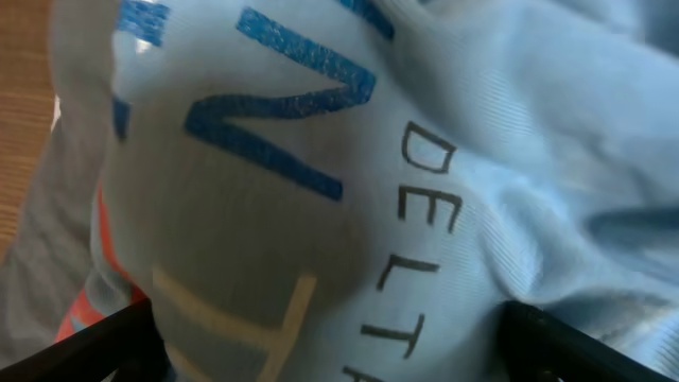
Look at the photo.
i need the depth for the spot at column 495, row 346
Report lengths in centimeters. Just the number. 9.2
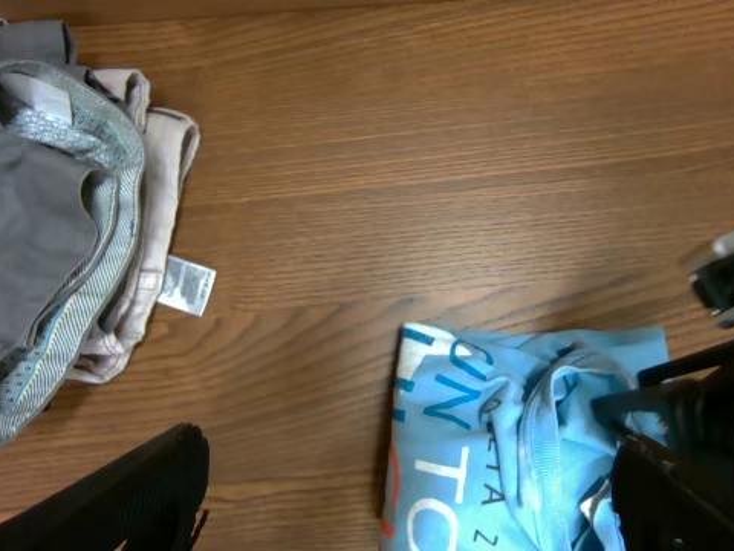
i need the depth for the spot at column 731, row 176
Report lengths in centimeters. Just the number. 39.3
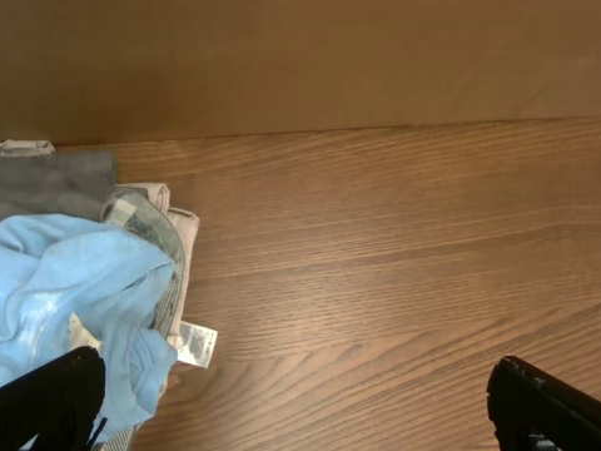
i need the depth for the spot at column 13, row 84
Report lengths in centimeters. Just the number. 32.6
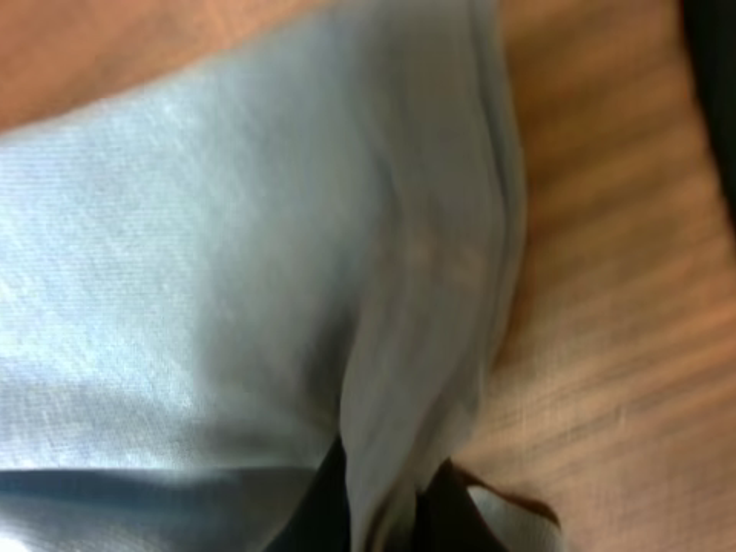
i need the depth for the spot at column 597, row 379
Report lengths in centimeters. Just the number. 9.1
